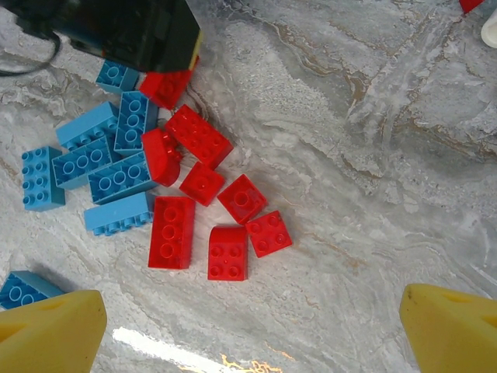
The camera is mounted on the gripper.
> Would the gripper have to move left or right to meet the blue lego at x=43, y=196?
left
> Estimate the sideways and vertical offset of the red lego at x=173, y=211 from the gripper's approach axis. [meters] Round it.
0.07 left, 0.07 down
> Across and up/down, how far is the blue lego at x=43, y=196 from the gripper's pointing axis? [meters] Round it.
0.21 left, 0.06 down
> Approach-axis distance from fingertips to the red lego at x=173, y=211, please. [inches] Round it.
7
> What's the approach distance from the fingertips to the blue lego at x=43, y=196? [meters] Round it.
0.20
